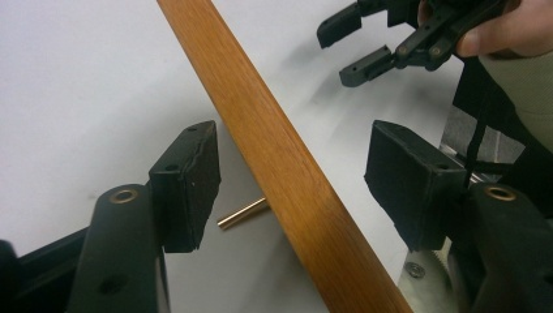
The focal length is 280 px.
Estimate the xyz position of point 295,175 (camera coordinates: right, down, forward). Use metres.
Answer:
(0.007, 0.007, 0.095)

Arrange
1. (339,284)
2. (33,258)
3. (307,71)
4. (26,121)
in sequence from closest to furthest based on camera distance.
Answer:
1. (33,258)
2. (339,284)
3. (26,121)
4. (307,71)

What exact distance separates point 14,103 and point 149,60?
98 millimetres

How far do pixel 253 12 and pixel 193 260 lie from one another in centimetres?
27.4

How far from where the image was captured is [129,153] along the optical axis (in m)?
0.20

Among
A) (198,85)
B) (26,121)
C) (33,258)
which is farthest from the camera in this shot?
(198,85)

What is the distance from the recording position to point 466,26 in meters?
0.19

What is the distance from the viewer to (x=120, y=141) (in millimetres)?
198

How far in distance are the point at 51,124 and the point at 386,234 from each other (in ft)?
0.84

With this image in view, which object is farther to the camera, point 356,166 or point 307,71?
point 307,71

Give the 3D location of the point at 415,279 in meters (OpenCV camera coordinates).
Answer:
(0.116, 0.102, 0.232)

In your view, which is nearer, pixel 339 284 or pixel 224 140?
pixel 339 284

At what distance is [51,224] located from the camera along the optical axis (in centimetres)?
16.1

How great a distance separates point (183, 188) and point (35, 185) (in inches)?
6.08

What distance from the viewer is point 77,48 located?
8.98 inches

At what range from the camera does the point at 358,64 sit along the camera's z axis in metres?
0.22

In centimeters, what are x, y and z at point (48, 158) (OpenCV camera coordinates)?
(-14.5, 0.2, 17.9)

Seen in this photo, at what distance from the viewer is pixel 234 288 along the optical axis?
0.562 ft

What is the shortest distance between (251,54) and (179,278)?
0.21 m

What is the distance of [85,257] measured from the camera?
2.11 inches

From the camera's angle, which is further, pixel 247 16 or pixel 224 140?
pixel 247 16

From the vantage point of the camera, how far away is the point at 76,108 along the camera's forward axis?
0.20 metres
